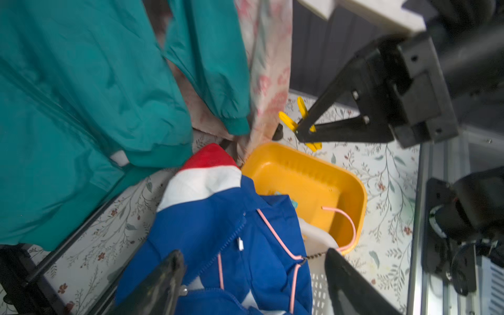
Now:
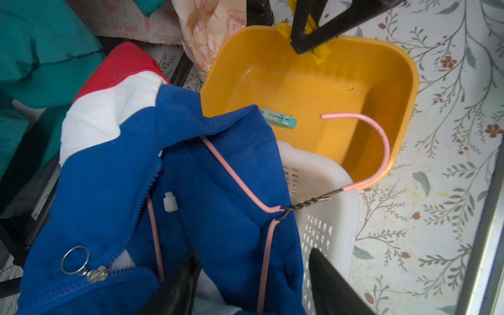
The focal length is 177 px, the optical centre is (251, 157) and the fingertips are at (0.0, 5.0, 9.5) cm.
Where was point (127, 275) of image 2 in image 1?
[209, 293]
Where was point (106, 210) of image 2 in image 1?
[192, 244]
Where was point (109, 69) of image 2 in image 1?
[206, 157]
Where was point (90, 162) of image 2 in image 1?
[187, 211]
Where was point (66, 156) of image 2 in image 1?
[169, 204]
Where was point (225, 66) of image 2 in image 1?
[254, 159]
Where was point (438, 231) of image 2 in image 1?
[387, 294]
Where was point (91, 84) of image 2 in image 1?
[193, 163]
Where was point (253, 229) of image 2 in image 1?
[282, 270]
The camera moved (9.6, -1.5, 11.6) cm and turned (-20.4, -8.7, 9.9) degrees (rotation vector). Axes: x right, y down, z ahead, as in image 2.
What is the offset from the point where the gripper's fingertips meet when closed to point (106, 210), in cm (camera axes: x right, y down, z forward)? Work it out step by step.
In image 1: (192, 244)
Lens distortion: small
Corrected for the turn = (192, 244) rotated by (20.4, 8.7, -9.9) degrees = (234, 179)
Shift in x = 234 - 106 = 128 px
Pixels from centre = 234 - 251 = -17 px
Depth = (focal length * move right - pixels from centre * move ahead) / shift = (177 * 9.6 - (-17) * 11.6) / 128 = (1699.2 - (-197.2)) / 128 = 1896.4 / 128 = 14.8 cm
Right of the camera ~ -12.2 cm
Down from the camera ~ 4.2 cm
From the fingertips = (right, down, depth) - fingertips = (-12.2, 4.2, 14.8) - (0.0, 5.0, 9.5) = (-12.2, -0.8, 5.3) cm
Between the fingers? no
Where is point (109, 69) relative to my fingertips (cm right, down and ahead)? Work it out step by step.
In image 1: (206, 157)
Lens distortion: small
Corrected for the turn = (206, 157) rotated by (20.4, 8.7, -9.9) degrees = (227, 98)
Shift in x = 227 - 109 = 118 px
Pixels from centre = 227 - 251 = -24 px
Depth = (focal length * move right - pixels from centre * move ahead) / shift = (177 * 9.6 - (-24) * 11.6) / 118 = (1699.2 - (-278.4)) / 118 = 1977.6 / 118 = 16.8 cm
Right of the camera ~ -13.6 cm
Down from the camera ~ -7.9 cm
From the fingertips = (right, down, depth) - fingertips = (-13.6, -7.9, 16.8) - (0.0, 5.0, 9.5) = (-13.6, -12.9, 7.3) cm
Between the fingers? no
